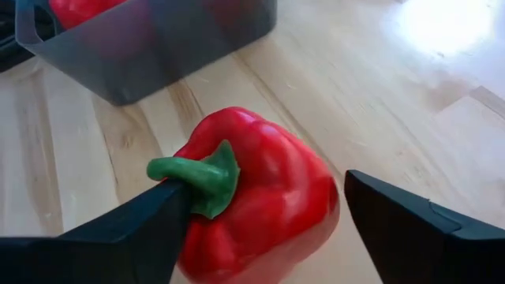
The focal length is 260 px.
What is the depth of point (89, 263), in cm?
4.7
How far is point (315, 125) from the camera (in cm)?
17.9
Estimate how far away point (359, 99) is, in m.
0.183
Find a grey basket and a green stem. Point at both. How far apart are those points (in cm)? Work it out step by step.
Grey basket: at (151, 47), depth ≈ 18.7 cm
Green stem: at (190, 177), depth ≈ 9.1 cm
Difference across the image ≈ 9.7 cm
Depth difference = 18.7 − 9.1 = 9.6 cm
Distance = √(difference across the image² + depth difference²) = √(9.7² + 9.6²) = 13.6 cm
